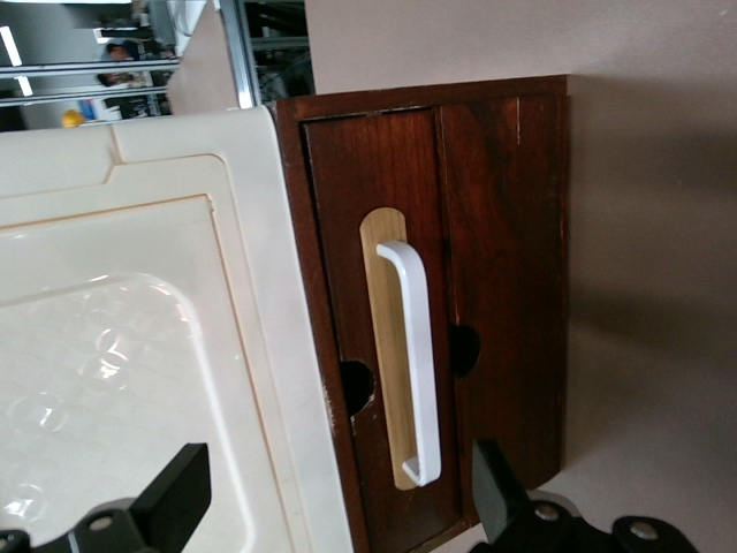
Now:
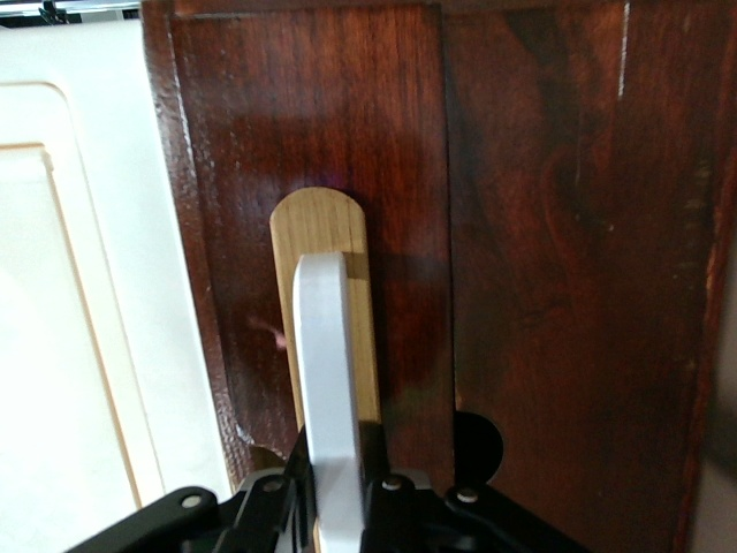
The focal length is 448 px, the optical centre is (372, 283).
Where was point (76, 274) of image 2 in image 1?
[226, 281]
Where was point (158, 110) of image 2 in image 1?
[285, 170]
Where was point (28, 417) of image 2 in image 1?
[183, 395]
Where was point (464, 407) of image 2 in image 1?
[460, 322]
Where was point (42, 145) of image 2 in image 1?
[206, 195]
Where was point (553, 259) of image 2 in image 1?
[496, 230]
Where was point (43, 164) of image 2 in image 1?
[207, 207]
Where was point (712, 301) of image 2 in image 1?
[563, 242]
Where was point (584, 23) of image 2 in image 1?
[501, 108]
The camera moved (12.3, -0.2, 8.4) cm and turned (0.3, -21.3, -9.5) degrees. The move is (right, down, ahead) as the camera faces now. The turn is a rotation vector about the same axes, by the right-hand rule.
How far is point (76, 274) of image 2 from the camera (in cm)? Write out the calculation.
In image 1: (226, 281)
Lens distortion: small
With the camera's turn undone = (226, 281) rotated by (-0.3, 21.3, 9.5) degrees = (399, 274)
Shift in x = 399 - 76 = 323 px
Pixels from centre = 399 - 372 = 27 px
Depth = (focal length * move right - pixels from centre * move ahead) / shift = (448 * 12.3 - 27 * 8.4) / 323 = (5510.4 - 226.8) / 323 = 5283.6 / 323 = 16.4 cm
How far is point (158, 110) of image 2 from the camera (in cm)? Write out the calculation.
In image 1: (285, 170)
Lens distortion: small
With the camera's turn undone = (285, 170) rotated by (-0.3, 21.3, 9.5) degrees = (473, 173)
Shift in x = 473 - 158 = 315 px
Pixels from centre = 473 - 372 = 101 px
Depth = (focal length * move right - pixels from centre * move ahead) / shift = (448 * 12.3 - 101 * 8.4) / 315 = (5510.4 - 848.4) / 315 = 4662 / 315 = 14.8 cm
